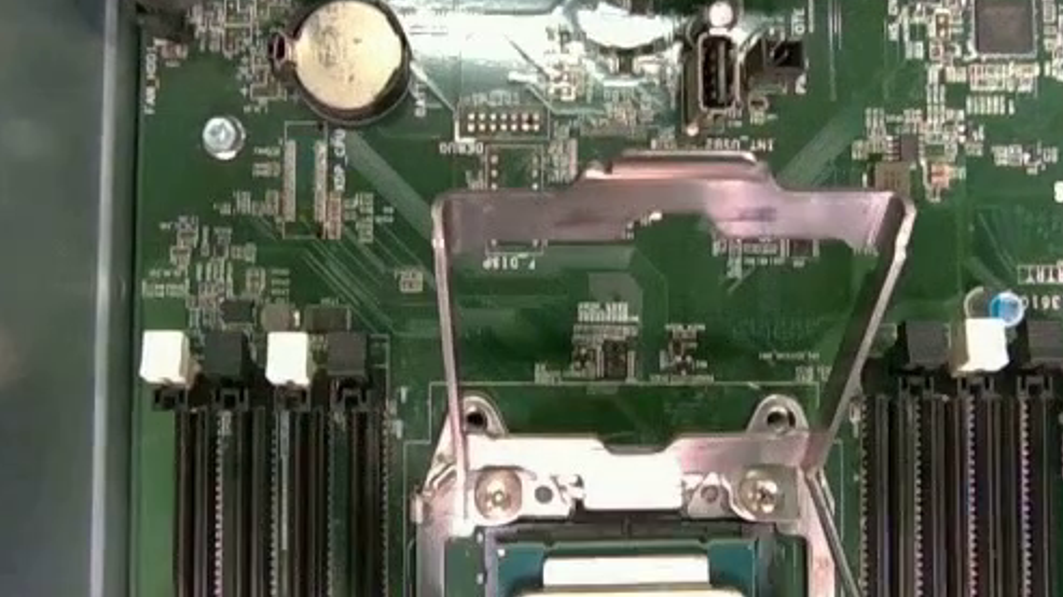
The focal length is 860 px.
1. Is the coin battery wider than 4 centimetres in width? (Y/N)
N
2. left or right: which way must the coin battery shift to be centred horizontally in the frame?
right
